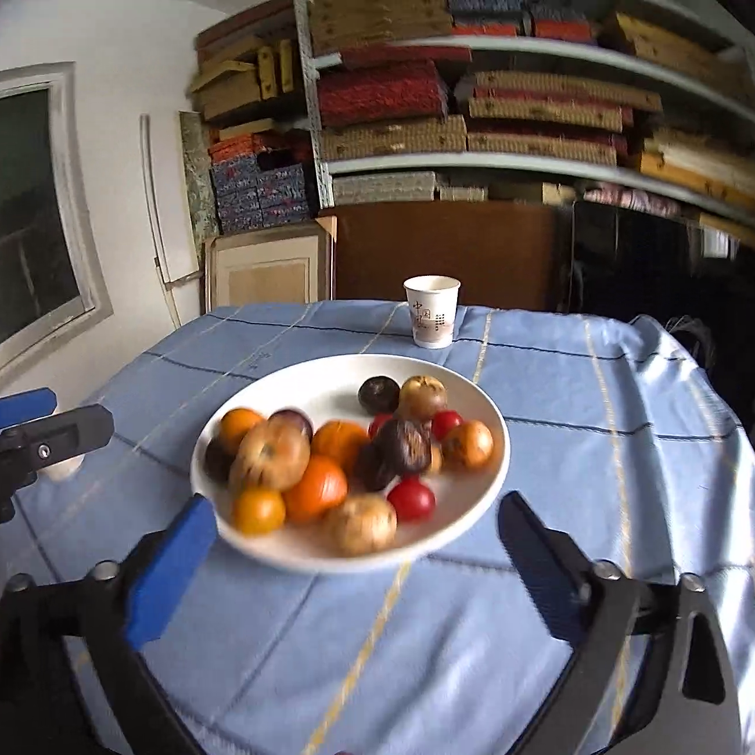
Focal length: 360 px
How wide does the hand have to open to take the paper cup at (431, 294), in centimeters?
I'd say 5.9 cm.
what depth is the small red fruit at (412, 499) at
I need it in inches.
Around 8.8 in.
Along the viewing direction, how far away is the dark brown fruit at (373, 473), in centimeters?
It's roughly 24.0 cm from the lens.
